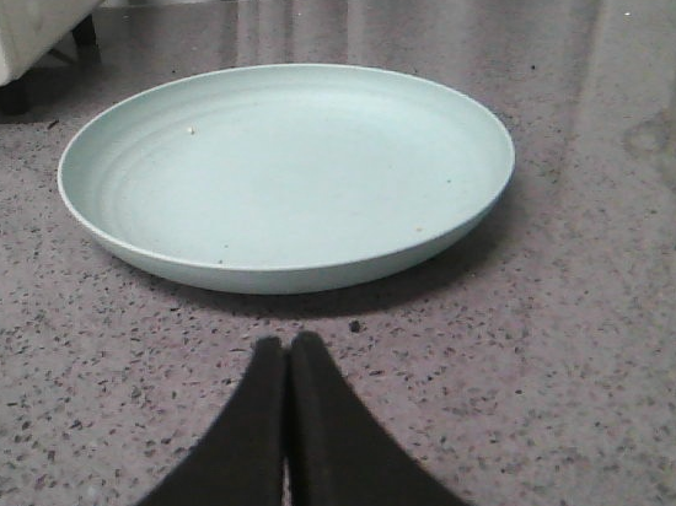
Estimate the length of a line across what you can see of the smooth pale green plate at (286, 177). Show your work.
True span ≈ 18.5 cm
Edges: (59, 178), (508, 178)
Span in the image = 508 − 59 = 449 px
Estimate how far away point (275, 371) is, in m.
0.096
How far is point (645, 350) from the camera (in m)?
0.197
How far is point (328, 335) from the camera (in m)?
0.208
